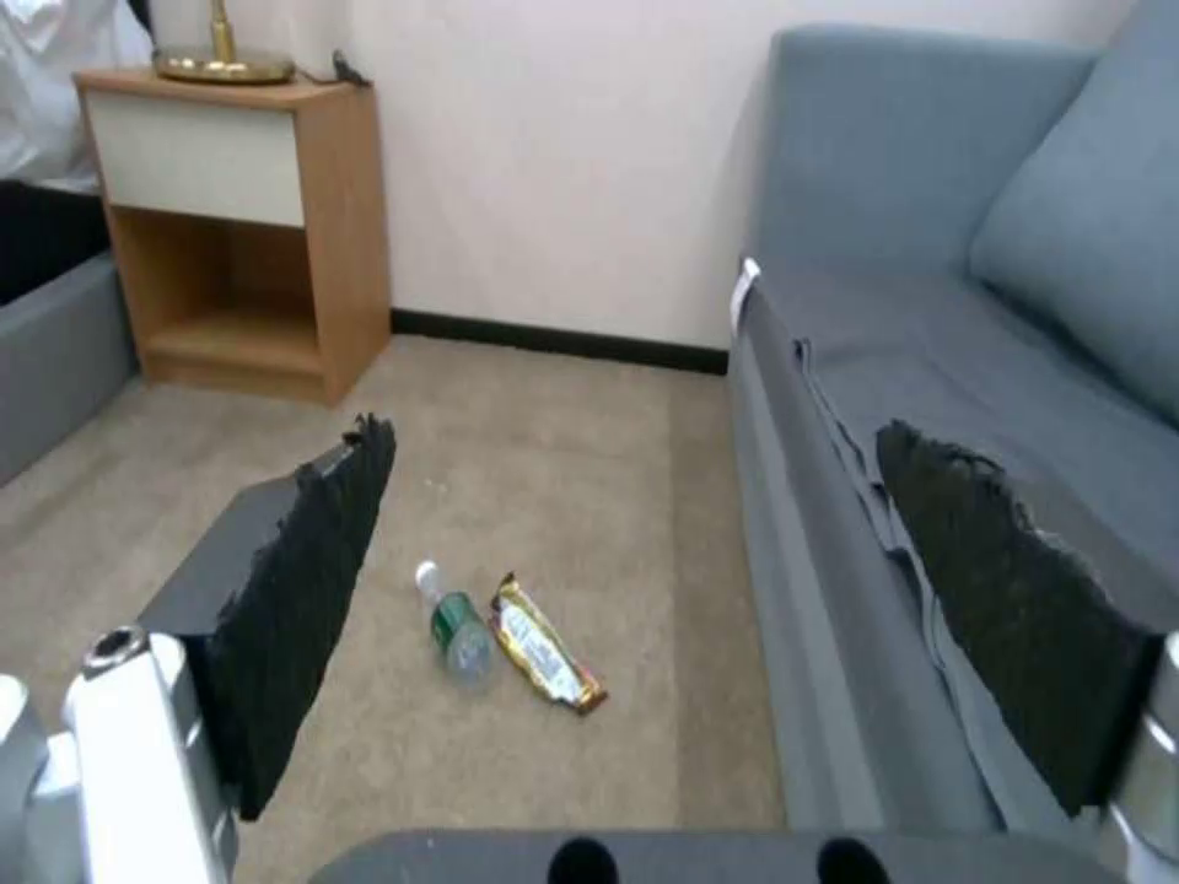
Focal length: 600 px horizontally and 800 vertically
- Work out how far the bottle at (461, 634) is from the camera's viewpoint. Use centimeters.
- 73.2 centimeters
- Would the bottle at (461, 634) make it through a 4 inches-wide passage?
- yes
